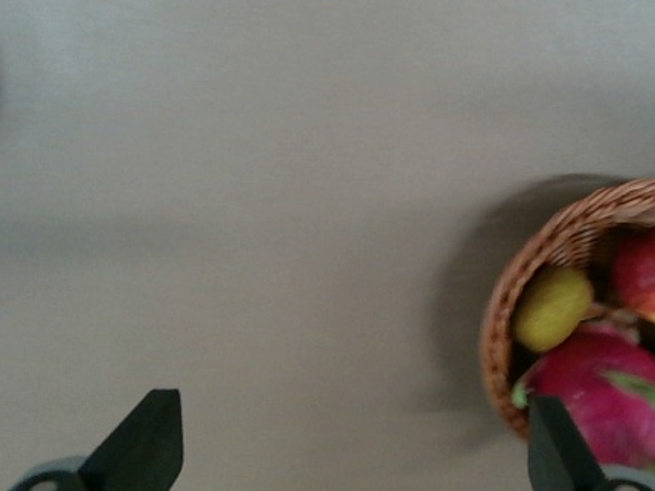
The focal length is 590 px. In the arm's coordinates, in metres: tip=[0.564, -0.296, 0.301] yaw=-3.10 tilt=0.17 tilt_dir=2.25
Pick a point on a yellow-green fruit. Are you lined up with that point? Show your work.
Yellow-green fruit: at (556, 301)
Going straight down, the gripper lands at: (340, 198)
Gap right in the image ~ 0.153 m
Gap up in the image ~ -0.068 m
Image right, in the arm's axes = (cos(yaw), sin(yaw)) = (cos(-3.10), sin(-3.10)) = (-0.999, -0.042)
Image up, in the arm's axes = (-sin(yaw), cos(yaw)) = (0.042, -0.999)
Move = gap right * image right + gap up * image up = 0.153 * (-0.999, -0.042) + (-0.068) * (0.042, -0.999) = (-0.156, 0.062) m
Goal = tip + move = (0.564, -0.296) + (-0.156, 0.062) = (0.408, -0.234) m
Distance to move = sqrt((-0.156)**2 + 0.062**2) = 0.168 m
Lined up (within 0.02 m)? 0.168 >= 0.02, so no
